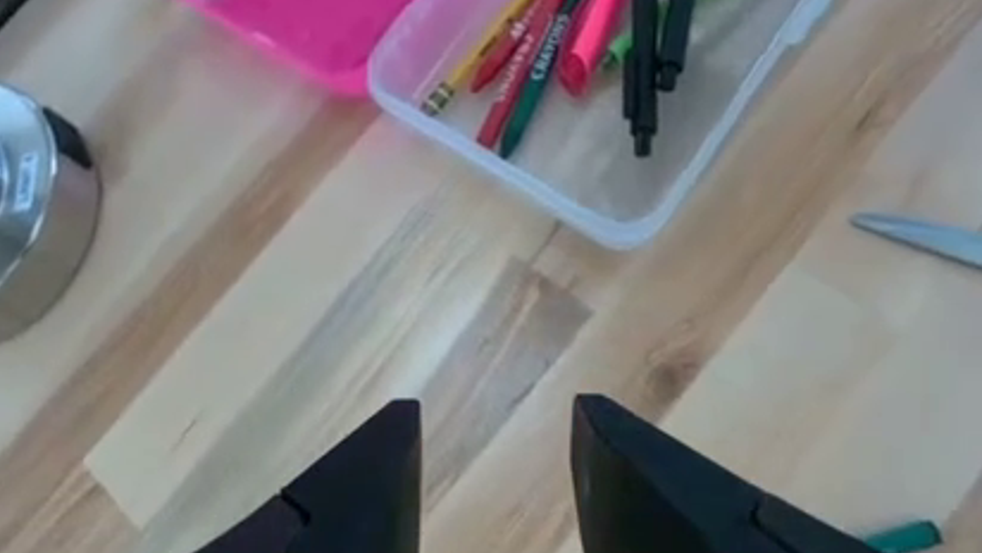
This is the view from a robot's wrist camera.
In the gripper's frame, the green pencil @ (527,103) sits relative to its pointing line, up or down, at 2.3 centimeters up.
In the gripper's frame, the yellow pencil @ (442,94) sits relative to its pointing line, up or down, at 2.6 centimeters up.
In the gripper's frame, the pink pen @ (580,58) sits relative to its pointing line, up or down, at 4.1 centimeters up.
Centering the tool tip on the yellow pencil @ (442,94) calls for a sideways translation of 0.6 centimeters to the left.
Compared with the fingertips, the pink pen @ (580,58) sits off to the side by 4.9 centimeters to the right.
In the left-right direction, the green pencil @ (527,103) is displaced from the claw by 2.9 centimeters to the right.
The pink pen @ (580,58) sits 31.0 centimeters from the camera.
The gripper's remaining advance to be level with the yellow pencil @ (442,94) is 24.0 centimeters.
